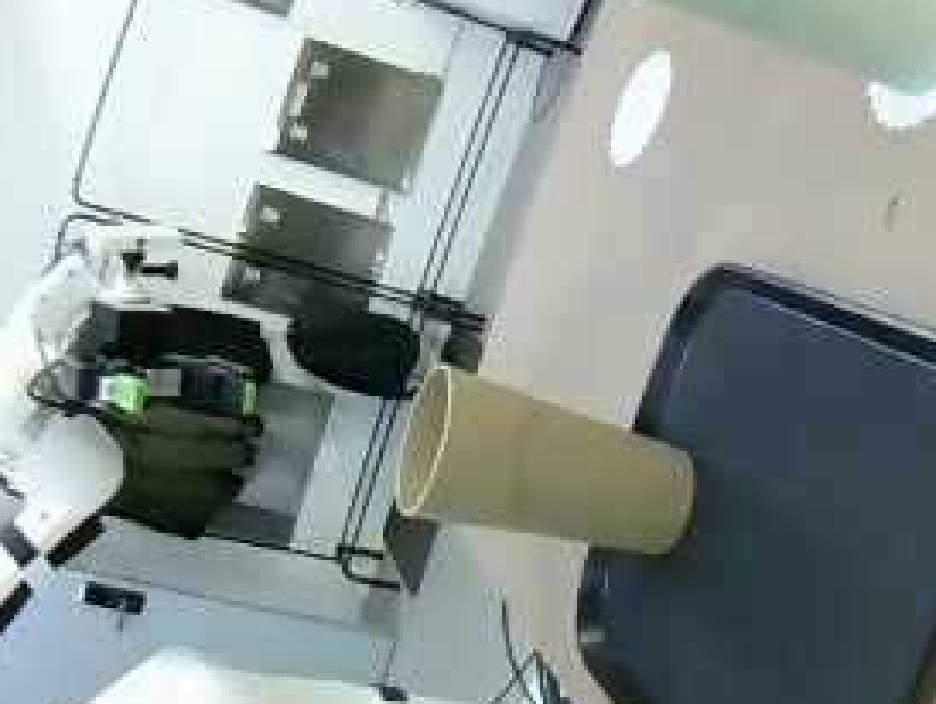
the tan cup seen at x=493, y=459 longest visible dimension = 17 cm
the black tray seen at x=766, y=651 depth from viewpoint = 62 cm
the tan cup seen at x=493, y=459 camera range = 65 cm
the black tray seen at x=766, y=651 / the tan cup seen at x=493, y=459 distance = 17 cm
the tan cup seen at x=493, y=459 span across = 7 cm
